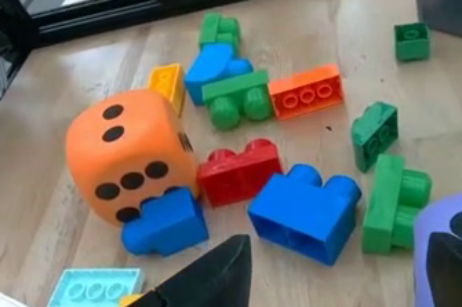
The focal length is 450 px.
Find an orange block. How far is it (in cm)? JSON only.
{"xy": [302, 94], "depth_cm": 40.4}
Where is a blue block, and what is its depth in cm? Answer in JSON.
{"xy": [302, 214], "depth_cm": 29.9}
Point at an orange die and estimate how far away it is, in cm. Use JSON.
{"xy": [131, 160], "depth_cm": 31.0}
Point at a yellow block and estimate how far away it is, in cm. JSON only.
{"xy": [168, 75], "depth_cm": 46.5}
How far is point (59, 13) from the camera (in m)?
0.634
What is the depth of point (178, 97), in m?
0.454
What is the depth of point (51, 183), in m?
0.424
